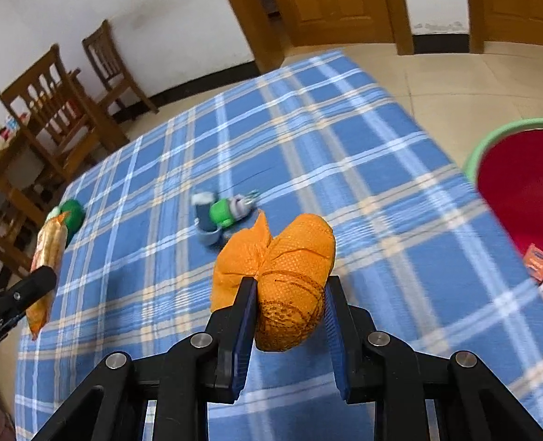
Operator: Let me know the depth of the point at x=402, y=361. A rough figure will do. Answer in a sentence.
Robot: That's 6 centimeters.
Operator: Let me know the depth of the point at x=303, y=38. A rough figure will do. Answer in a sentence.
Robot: That's 175 centimeters.
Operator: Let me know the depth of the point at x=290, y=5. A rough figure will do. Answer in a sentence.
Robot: That's 157 centimeters.
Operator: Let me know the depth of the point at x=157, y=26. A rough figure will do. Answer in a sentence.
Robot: That's 152 centimeters.
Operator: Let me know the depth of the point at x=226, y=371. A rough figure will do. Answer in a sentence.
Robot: That's 7 centimeters.
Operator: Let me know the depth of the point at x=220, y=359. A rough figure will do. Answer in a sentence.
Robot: That's 7 centimeters.
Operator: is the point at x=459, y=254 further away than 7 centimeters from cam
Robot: Yes.
